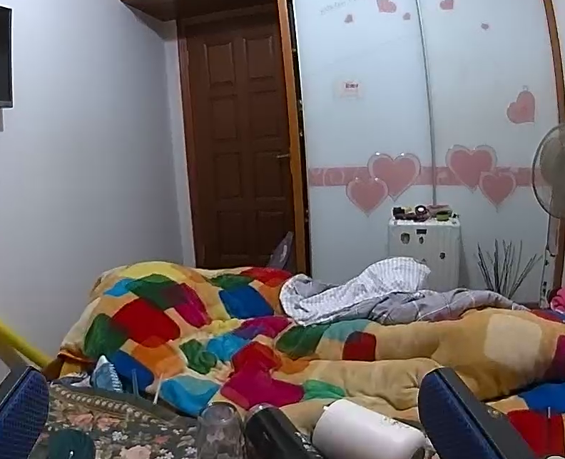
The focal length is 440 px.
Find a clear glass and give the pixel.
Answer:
(220, 434)

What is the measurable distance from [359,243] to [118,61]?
181.0cm

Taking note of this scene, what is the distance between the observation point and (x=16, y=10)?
1.54 m

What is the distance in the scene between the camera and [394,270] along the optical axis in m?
1.29

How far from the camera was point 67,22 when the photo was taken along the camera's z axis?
1.93m

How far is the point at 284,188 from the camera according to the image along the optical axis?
10.132 ft

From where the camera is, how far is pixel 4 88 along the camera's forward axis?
144.5 cm

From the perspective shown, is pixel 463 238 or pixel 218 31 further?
pixel 218 31

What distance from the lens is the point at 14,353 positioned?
1.55 meters

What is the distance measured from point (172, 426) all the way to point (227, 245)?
2652mm

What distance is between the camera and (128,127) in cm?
258.9

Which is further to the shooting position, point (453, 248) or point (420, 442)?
point (453, 248)

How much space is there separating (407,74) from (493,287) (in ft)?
4.07

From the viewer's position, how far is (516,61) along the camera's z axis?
2061mm

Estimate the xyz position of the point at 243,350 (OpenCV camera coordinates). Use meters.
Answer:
(-0.090, 0.287, 1.023)

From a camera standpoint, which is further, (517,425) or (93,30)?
(93,30)

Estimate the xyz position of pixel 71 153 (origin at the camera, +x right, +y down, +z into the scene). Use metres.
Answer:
(-1.054, -0.394, 2.027)

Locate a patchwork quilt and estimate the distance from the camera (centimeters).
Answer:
[279,341], 109.0 centimeters

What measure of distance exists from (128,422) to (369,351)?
56.6cm

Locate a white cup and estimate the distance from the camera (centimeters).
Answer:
(369, 452), 46.9 centimeters
